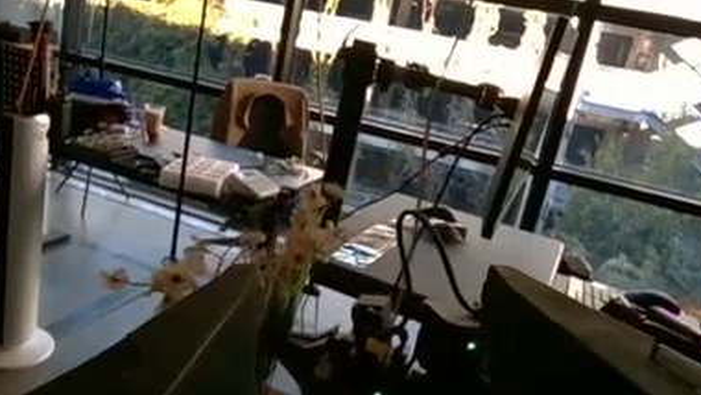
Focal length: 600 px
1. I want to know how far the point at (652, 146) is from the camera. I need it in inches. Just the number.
126
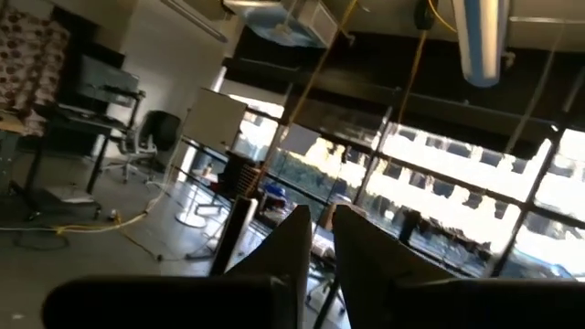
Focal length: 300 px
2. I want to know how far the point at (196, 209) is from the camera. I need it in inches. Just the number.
164
